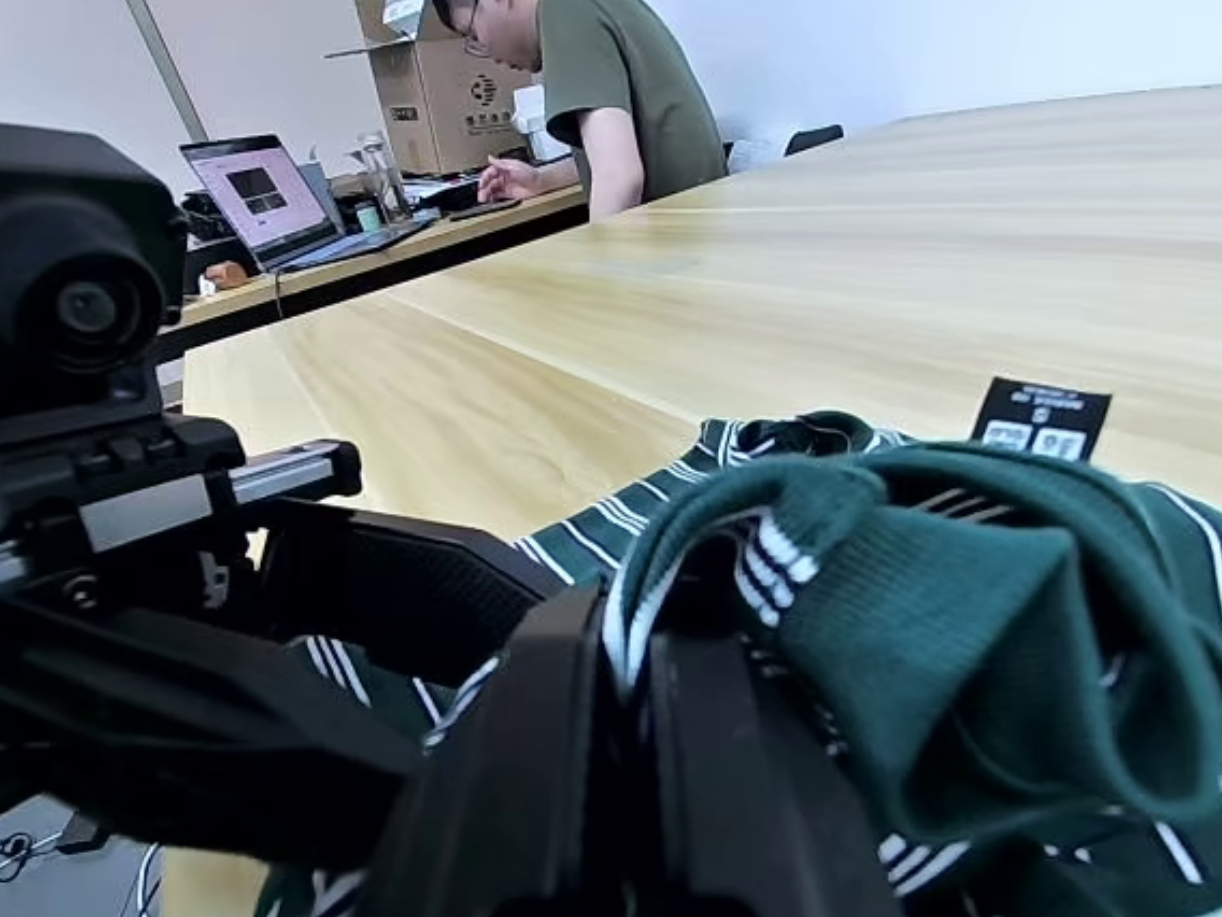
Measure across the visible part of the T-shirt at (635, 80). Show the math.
True span ≈ 23.7 cm
Endpoints: (547, 110), (686, 64)
Span in the image = sqrt((686 - 547)^2 + (110 - 64)^2) = 146 px
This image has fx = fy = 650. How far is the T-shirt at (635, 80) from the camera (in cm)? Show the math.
Depth = focal length * true span / span in the image = 650 * 23.7 / 146 = 105.5 cm
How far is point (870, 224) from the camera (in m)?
0.506
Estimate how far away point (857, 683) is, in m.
0.071
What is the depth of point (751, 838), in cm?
5.9
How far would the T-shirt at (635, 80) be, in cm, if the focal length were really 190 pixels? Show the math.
Depth = focal length * true span / span in the image = 190 * 23.7 / 146 = 30.8 cm
